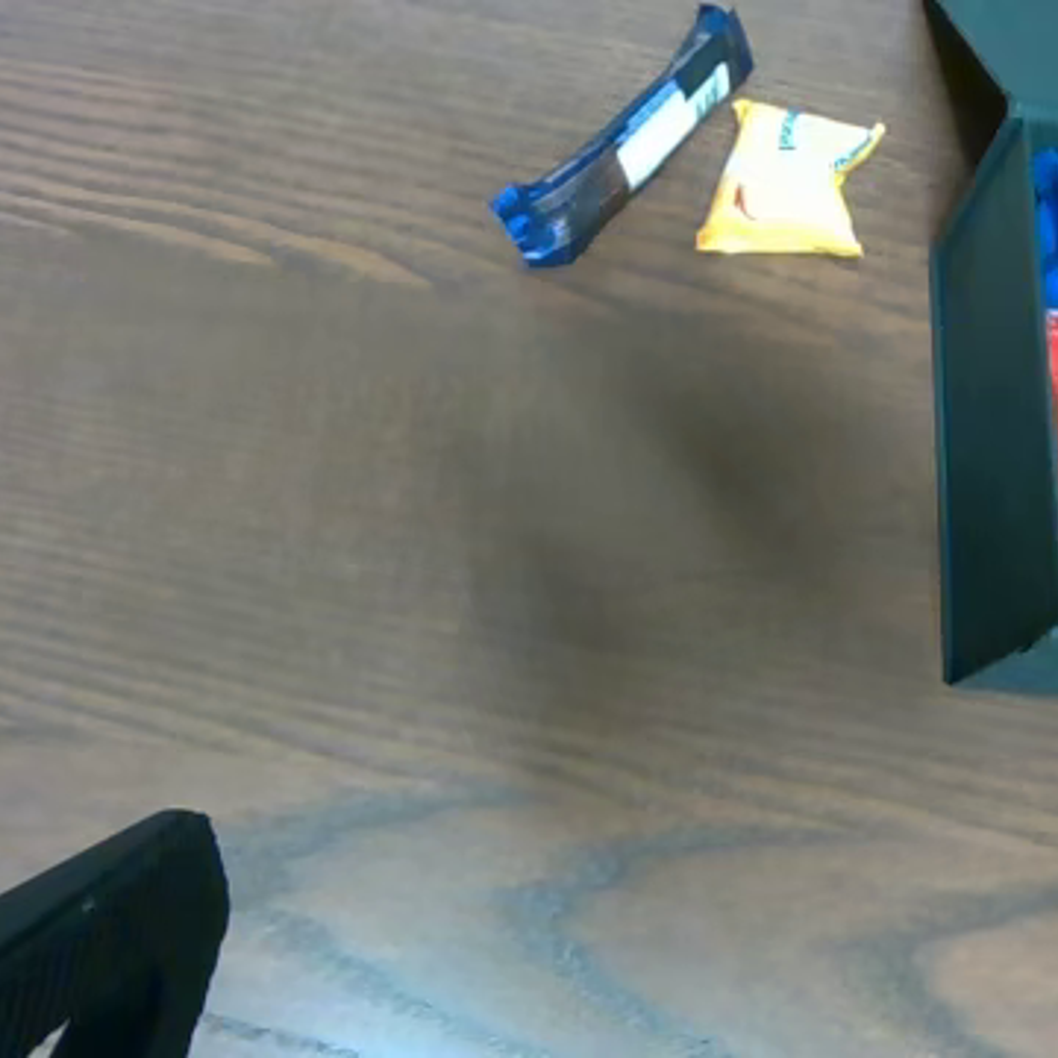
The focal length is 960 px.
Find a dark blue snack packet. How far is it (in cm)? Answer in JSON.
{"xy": [551, 210], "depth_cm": 35.4}
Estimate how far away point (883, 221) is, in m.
0.396
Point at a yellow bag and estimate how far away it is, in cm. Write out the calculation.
Position in the image: (780, 216)
Endpoints: (778, 252), (802, 116)
Apparent span = sqrt((802 - 778)^2 + (252 - 116)^2) = 138 px
Actual span: about 5.4 cm
Distance from the camera = focal length * actual span / apparent span = 960 * 5.4 / 138 = 37.6 cm
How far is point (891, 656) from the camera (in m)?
0.332
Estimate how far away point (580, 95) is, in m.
0.406
